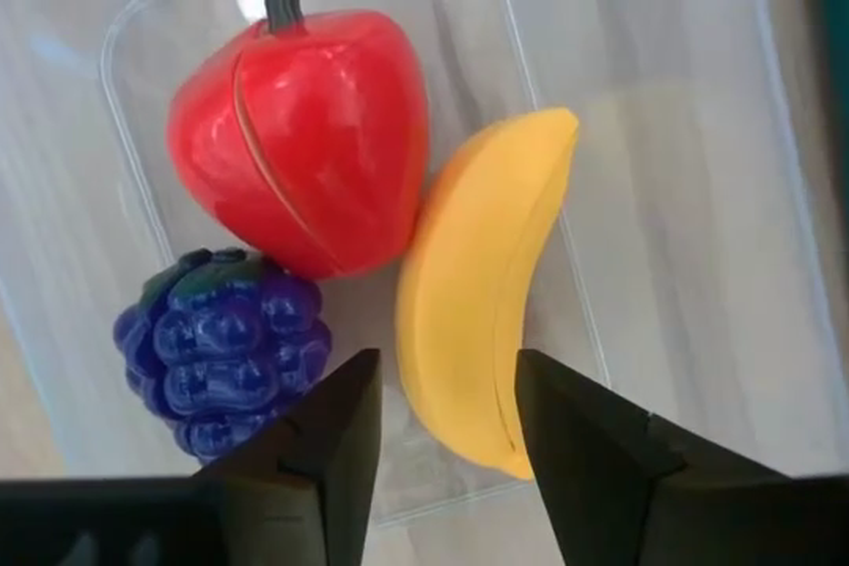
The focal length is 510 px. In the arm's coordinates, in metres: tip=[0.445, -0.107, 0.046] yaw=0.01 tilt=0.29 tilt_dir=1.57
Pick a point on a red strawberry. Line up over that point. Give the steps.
Red strawberry: at (301, 134)
Going straight down, the gripper lands at: (447, 359)
Offset right in the picture ≈ -0.031 m
Offset up in the picture ≈ 0.050 m
Picture right, in the arm's axes = (cos(yaw), sin(yaw)) = (cos(0.01), sin(0.01)) = (1.000, 0.010)
Picture up, in the arm's axes = (-sin(yaw), cos(yaw)) = (-0.010, 1.000)
Move = offset right × picture right + offset up × picture up = -0.031 × (1.000, 0.010) + 0.050 × (-0.010, 1.000) = (-0.032, 0.050) m
Target = tip + move = (0.445, -0.107) + (-0.032, 0.050) = (0.413, -0.057) m
Distance to move = √((-0.032)² + 0.050²) = 0.059 m
Lined up before moving (within 0.02 m)? 0.059 ≥ 0.02, so no
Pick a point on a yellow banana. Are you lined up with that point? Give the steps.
Yellow banana: at (481, 299)
Going straight down, the gripper lands at: (447, 359)
Offset right in the picture ≈ 0.008 m
Offset up in the picture ≈ 0.016 m
Picture right, in the arm's axes = (cos(yaw), sin(yaw)) = (cos(0.01), sin(0.01)) = (1.000, 0.010)
Picture up, in the arm's axes = (-sin(yaw), cos(yaw)) = (-0.010, 1.000)
Move = offset right × picture right + offset up × picture up = 0.008 × (1.000, 0.010) + 0.016 × (-0.010, 1.000) = (0.008, 0.016) m
Target = tip + move = (0.445, -0.107) + (0.008, 0.016) = (0.453, -0.091) m
Distance to move = √(0.008² + 0.016²) = 0.018 m
Lined up (within 0.02 m)? 0.018 < 0.02, so yes
